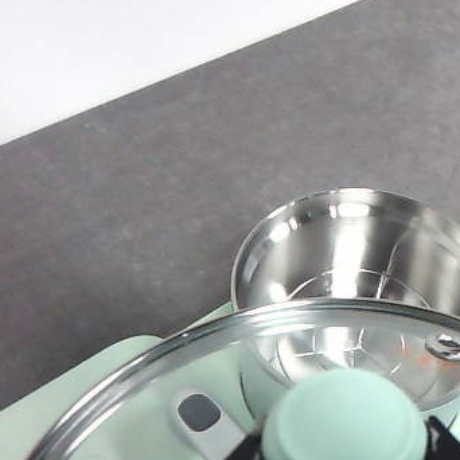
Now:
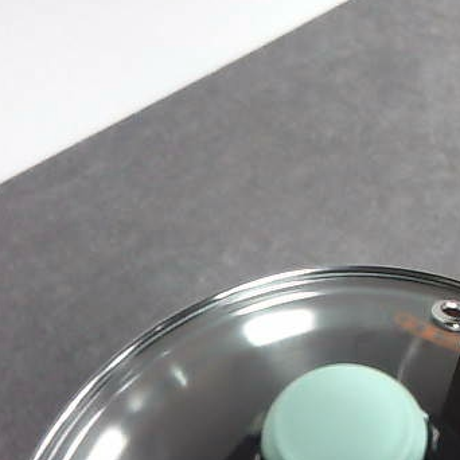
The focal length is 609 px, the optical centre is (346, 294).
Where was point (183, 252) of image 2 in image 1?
[253, 167]
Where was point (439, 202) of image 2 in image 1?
[429, 162]
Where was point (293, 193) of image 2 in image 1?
[330, 138]
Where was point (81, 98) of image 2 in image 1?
[185, 42]
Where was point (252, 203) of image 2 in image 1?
[301, 141]
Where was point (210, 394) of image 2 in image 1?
[307, 236]
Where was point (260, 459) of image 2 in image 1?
on the gripper
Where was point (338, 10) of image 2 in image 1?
out of view
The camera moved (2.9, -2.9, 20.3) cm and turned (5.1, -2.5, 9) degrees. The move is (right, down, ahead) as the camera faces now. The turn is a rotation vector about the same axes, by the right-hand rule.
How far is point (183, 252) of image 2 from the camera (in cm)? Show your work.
In image 1: (253, 167)
Lens distortion: small
Without the rotation = (253, 167) rotated by (-5.1, 2.5, -9) degrees = (267, 237)
Parallax in x = 267 - 183 = 84 px
Pixels from centre = 267 - 346 = -79 px
Depth = (focal length * move right - pixels from centre * move ahead) / parallax = (609 * 2.9 - (-79) * 20.3) / 84 = (1766.1 - (-1603.7)) / 84 = 3369.8 / 84 = 40.1 cm
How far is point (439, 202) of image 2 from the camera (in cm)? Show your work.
In image 1: (429, 162)
Lens distortion: small
Without the rotation = (429, 162) rotated by (-5.1, 2.5, -9) degrees = (437, 204)
Parallax in x = 437 - 439 = -2 px, too small to triangulate
Estimated depth ~ 43.4 cm
